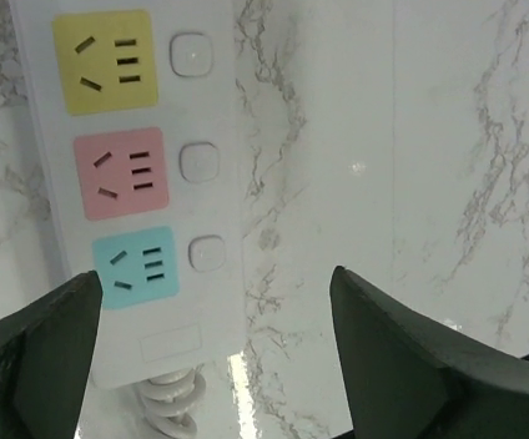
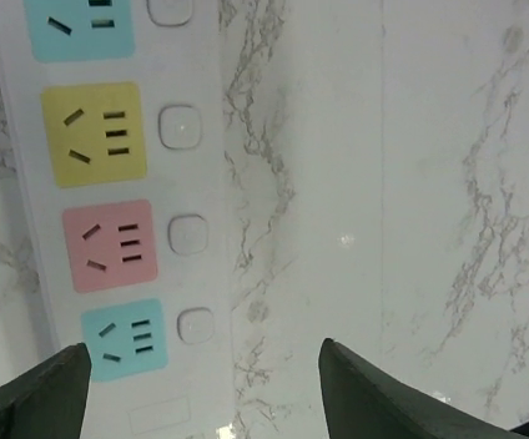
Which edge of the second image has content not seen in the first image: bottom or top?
Top
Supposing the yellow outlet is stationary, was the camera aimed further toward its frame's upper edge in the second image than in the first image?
Yes
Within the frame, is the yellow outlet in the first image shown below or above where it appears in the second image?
Above
